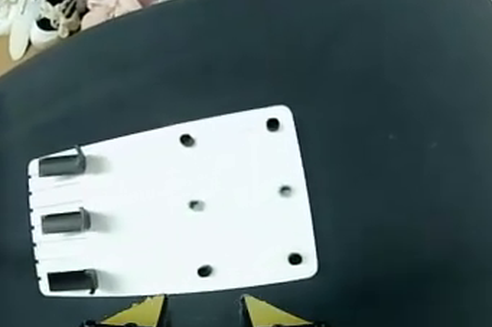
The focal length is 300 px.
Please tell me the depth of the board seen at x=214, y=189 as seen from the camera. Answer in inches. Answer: 10.8 in
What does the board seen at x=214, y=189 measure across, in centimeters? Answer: 15.9 cm
